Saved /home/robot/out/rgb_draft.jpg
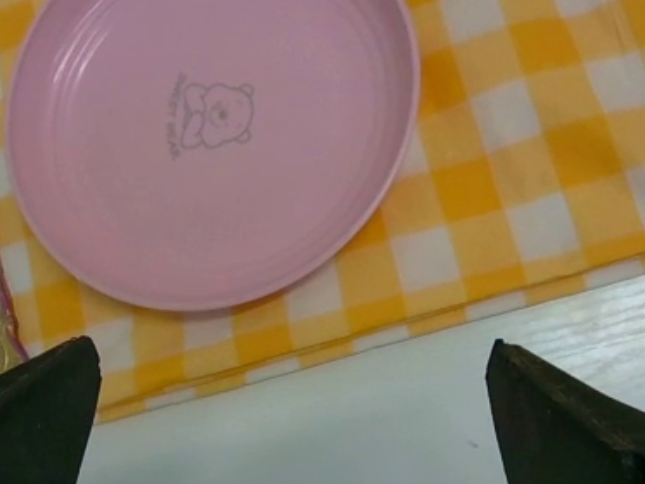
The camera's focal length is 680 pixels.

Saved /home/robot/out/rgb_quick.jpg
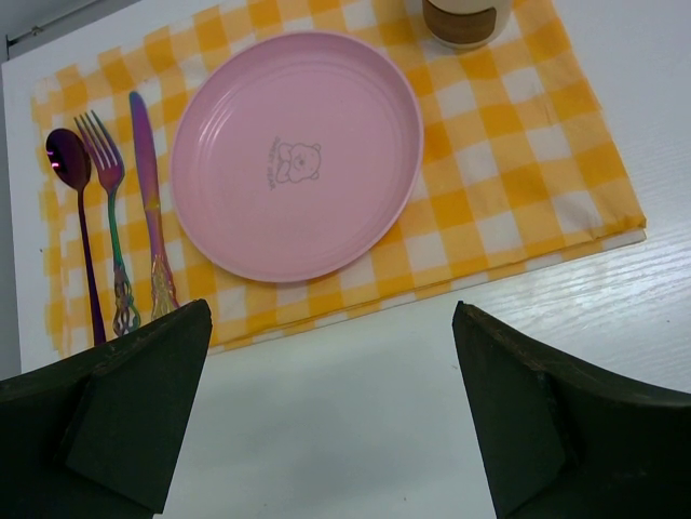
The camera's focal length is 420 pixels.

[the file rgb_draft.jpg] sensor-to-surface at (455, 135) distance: 30.6 centimetres
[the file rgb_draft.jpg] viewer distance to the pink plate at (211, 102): 33.5 centimetres
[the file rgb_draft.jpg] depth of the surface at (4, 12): 37.4 centimetres
